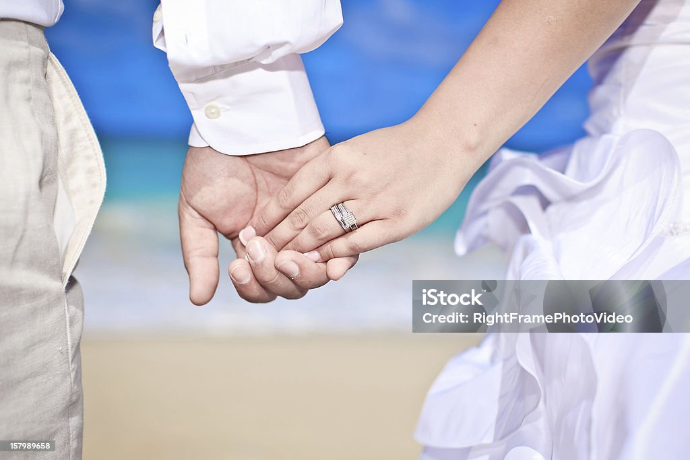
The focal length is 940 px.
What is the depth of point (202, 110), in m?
0.728
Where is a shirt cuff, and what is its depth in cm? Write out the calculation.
Position in the image: (254, 108)
Edges: (192, 113), (315, 104)
Size in pixels = sqrt((315 - 192)^2 + (113 - 104)^2) = 123 px
Actual size ≈ 9.5 cm
Depth = focal length * actual size / size in pixels = 940 * 9.5 / 123 = 72.6 cm
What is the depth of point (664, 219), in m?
0.641
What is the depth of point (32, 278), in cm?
56.2
